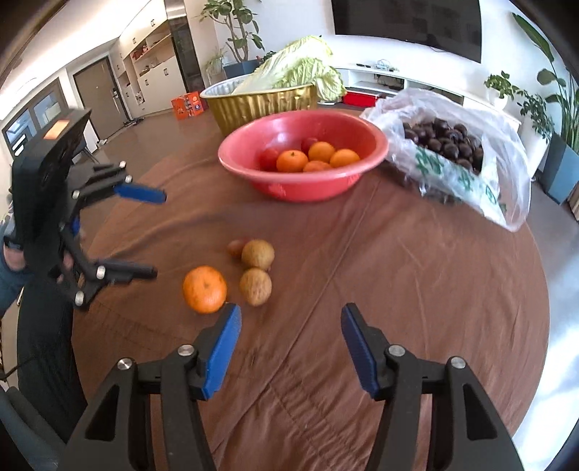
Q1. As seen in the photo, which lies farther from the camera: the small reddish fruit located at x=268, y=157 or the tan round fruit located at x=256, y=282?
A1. the small reddish fruit

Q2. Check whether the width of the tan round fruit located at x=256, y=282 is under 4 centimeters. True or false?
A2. true

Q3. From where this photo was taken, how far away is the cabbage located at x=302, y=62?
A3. 25.0 centimeters

